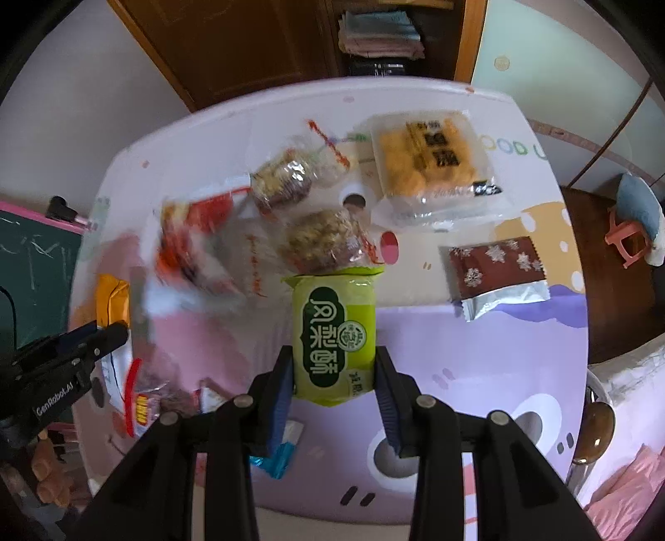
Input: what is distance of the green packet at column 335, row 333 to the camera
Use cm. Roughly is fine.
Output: 11 cm
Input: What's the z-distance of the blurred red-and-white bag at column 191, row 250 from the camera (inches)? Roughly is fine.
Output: 6 in
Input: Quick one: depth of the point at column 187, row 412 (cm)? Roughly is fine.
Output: 16 cm
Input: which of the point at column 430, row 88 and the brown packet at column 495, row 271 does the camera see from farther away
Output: The point at column 430, row 88
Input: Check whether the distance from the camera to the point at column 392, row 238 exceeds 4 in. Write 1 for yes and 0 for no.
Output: 1
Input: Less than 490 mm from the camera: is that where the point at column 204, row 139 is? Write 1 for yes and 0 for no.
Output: 1
